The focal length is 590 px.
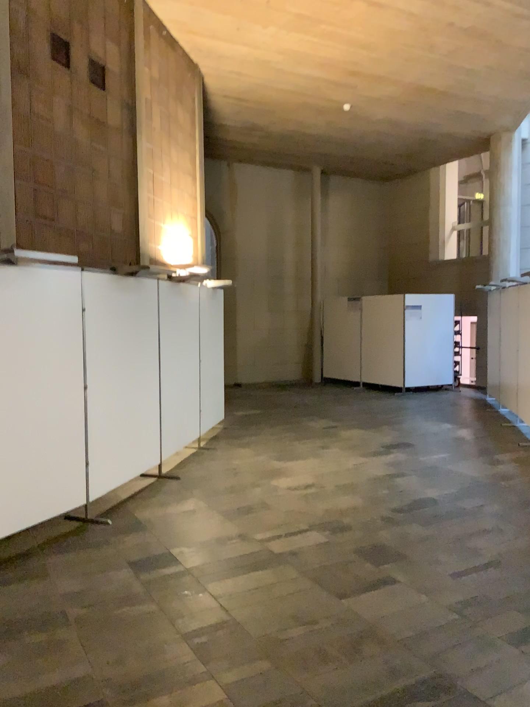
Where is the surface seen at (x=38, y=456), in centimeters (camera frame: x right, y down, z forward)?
(-158, 77, 412)

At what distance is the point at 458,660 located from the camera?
105 inches

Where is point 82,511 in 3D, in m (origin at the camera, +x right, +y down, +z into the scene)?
(-1.39, 1.26, 4.49)

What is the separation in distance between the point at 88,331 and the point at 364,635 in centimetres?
294

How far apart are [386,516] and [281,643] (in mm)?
1828

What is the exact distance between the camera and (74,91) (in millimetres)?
4891

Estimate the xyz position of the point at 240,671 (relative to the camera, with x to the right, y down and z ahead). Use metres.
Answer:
(-0.10, 1.43, 2.59)

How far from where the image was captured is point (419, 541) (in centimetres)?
396

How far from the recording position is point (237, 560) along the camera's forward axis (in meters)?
3.67

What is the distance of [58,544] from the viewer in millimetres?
3934

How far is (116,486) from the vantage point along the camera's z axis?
16.2ft

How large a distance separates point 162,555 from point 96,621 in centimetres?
80

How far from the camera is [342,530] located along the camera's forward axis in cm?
416

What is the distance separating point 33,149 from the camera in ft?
14.3

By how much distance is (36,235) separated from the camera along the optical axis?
14.4 feet

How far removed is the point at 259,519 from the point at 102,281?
2.24 metres

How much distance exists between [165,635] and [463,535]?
2215 mm
